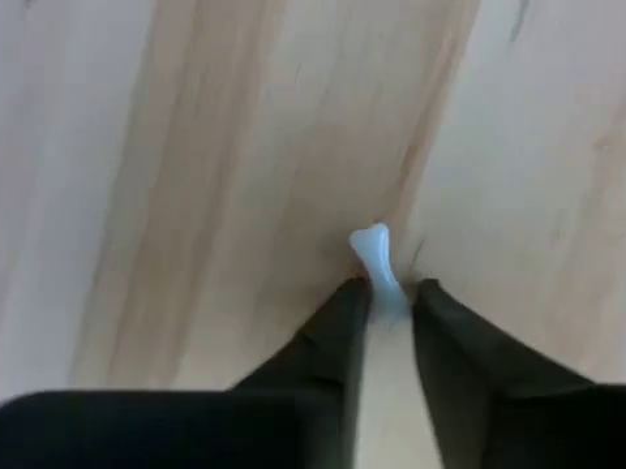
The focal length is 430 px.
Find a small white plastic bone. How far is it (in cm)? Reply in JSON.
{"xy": [367, 240], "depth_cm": 8.7}
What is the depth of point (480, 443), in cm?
6.6
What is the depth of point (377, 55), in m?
0.085
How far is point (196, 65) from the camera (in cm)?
8.2
